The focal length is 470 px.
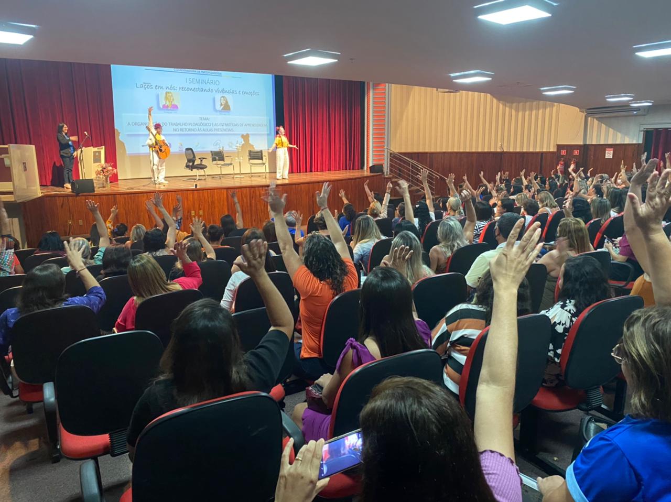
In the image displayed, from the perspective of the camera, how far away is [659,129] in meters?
13.7

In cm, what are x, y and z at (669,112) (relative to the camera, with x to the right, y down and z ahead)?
(934, -386, 1324)

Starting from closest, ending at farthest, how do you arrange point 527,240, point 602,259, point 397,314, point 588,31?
point 527,240
point 397,314
point 602,259
point 588,31

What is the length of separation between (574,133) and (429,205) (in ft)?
37.4

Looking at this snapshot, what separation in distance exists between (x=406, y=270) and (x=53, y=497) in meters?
2.29

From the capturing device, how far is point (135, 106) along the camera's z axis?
1179 cm

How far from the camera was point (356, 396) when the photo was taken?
1.72 metres

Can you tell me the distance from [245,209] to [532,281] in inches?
298

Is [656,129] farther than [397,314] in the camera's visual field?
Yes

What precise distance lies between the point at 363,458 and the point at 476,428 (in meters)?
0.44

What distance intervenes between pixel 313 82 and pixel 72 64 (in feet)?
22.3

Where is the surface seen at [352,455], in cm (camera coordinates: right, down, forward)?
(4, 44, 101)

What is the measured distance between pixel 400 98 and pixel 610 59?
35.2ft

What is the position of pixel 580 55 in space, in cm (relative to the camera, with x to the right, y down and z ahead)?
(295, -236, 571)

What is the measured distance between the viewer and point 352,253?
15.9 ft

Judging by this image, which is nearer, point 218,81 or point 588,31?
point 588,31

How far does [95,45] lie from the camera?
515 centimetres

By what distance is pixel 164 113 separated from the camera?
12.1 metres

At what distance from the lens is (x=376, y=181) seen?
14.1 metres

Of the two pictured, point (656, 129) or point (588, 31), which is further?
point (656, 129)

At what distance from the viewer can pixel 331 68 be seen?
6.91m

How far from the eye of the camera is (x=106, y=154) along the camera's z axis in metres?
11.7

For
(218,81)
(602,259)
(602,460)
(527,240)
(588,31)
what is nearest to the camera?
(602,460)
